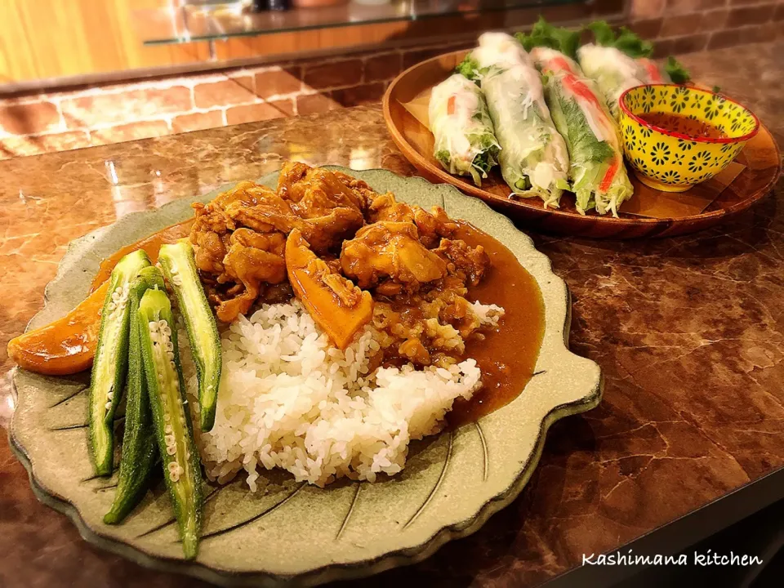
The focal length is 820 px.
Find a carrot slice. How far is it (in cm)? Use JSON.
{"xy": [62, 340], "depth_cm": 32.1}
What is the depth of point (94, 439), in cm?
29.8
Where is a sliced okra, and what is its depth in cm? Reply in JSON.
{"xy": [171, 414], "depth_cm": 30.2}
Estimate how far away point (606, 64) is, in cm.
53.3
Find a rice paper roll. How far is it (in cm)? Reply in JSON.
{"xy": [520, 119], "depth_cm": 46.6}
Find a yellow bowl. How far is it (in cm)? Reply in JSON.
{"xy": [674, 146], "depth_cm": 42.0}
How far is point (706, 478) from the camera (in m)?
0.319
